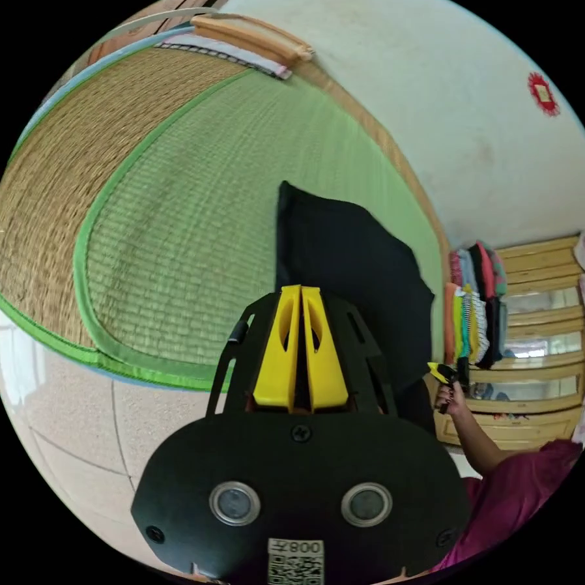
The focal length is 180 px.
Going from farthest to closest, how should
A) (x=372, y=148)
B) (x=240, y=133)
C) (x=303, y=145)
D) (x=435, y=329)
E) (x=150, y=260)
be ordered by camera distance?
(x=435, y=329)
(x=372, y=148)
(x=303, y=145)
(x=240, y=133)
(x=150, y=260)

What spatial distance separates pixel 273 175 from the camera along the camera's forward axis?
0.233 meters

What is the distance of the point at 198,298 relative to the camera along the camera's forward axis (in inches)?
6.36

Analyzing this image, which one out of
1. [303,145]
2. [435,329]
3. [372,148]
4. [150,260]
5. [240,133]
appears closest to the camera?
[150,260]

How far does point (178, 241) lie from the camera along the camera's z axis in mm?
155

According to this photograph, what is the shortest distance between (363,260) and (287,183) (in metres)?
0.183

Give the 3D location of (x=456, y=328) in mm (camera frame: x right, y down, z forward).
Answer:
(848, 187, 702)

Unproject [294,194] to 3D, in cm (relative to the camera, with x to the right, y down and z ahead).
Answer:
(0.2, -14.5, 24.9)

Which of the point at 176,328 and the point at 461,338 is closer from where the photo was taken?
the point at 176,328

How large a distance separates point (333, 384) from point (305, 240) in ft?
0.694

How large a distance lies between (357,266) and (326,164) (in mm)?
218

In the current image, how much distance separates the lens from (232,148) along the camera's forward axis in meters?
0.196

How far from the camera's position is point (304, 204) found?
0.840 ft

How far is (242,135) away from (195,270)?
0.215m

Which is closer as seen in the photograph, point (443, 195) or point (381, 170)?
point (381, 170)

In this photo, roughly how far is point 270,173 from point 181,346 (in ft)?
0.798

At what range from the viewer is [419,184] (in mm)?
813

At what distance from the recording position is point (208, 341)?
16.1 cm

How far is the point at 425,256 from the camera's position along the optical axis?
634mm

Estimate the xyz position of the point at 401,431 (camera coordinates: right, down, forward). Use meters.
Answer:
(0.035, 0.045, 0.042)

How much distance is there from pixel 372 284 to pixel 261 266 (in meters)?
0.218

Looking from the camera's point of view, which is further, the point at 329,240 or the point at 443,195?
the point at 443,195

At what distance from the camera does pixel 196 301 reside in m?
0.160
